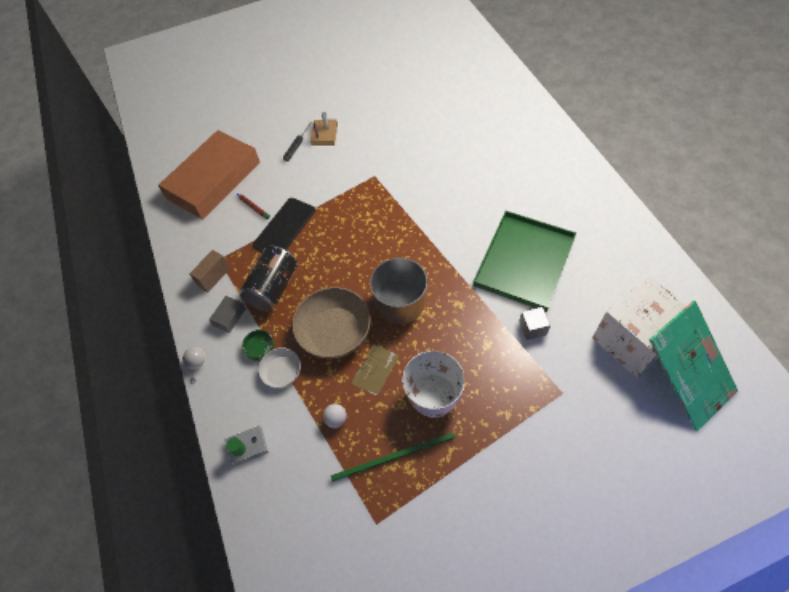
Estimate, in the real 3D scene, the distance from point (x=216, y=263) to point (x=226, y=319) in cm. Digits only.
12
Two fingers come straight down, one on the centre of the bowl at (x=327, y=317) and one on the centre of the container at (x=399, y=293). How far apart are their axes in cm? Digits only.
14
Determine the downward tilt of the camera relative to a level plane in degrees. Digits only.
60
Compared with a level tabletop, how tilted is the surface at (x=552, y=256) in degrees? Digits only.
0
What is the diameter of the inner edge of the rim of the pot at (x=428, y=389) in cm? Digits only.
10
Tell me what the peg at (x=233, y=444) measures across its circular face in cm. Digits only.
2
